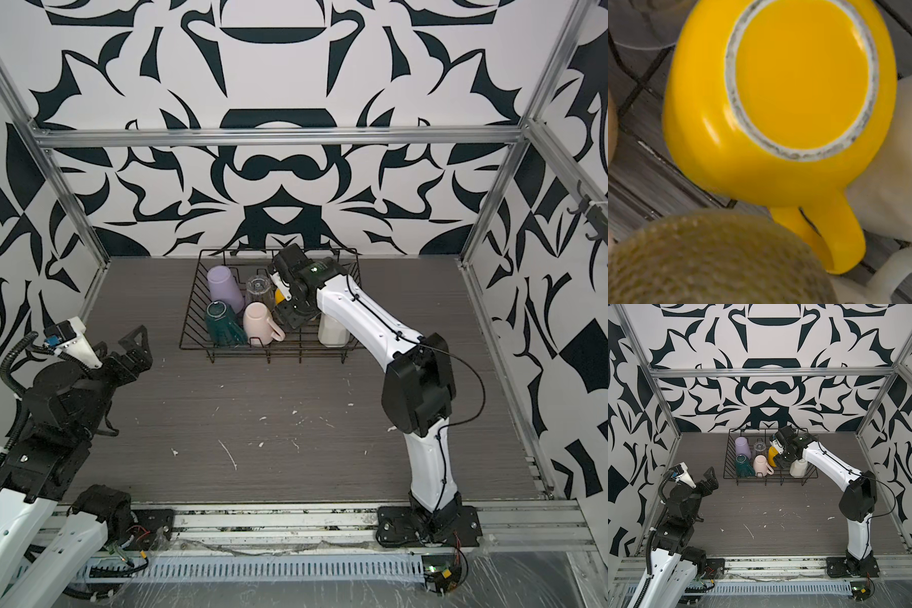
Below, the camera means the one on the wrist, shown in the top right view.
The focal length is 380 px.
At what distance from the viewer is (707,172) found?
5.22 inches

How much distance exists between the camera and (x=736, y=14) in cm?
12.3

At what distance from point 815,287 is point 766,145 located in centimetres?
5.1

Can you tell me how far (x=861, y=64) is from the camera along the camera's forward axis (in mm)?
134

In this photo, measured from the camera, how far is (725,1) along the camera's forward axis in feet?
0.41

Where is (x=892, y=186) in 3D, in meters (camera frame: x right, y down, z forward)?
(0.058, 0.016, 0.180)

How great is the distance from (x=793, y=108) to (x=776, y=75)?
0.01m

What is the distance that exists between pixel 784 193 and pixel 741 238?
0.05 meters

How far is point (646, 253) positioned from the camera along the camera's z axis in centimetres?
7.9

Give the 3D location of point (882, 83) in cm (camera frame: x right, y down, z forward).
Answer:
(4.0, -2.0, 13.7)

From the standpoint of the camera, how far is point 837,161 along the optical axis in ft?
0.43

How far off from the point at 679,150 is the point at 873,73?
0.240 ft

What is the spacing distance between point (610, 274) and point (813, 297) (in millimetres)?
44

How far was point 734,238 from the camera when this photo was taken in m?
0.08

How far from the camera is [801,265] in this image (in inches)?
3.29

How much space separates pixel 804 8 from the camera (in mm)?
129

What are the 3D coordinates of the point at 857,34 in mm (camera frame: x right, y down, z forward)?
(30, -34, 134)
